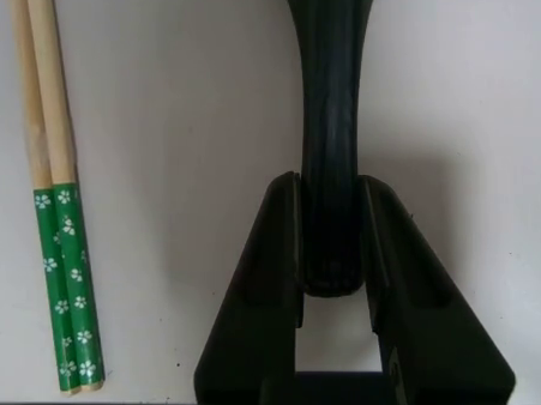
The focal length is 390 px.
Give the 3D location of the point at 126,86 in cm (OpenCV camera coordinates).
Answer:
(-5.4, -4.4, 15.0)

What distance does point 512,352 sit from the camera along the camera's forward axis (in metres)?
0.142

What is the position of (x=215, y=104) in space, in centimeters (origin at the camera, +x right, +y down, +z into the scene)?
(-2.0, -3.7, 14.8)

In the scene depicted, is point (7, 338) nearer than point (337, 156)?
No

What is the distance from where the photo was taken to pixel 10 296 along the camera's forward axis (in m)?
0.159

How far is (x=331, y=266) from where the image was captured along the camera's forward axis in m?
0.127

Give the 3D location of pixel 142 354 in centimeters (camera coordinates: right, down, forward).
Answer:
(-4.9, 5.8, 15.4)

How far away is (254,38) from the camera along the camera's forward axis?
0.477ft

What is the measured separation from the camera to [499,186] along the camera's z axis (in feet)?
0.458

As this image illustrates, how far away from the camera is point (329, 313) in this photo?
140 millimetres

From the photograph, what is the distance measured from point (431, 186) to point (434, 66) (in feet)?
0.146

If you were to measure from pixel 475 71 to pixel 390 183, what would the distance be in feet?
0.172

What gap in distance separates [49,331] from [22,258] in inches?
1.20

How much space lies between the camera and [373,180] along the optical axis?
12.7 centimetres

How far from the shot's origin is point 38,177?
15.0 cm

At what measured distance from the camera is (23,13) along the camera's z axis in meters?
0.150

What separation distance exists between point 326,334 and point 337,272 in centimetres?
2.9

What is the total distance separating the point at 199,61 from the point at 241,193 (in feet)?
0.170

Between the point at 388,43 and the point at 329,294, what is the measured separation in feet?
0.305
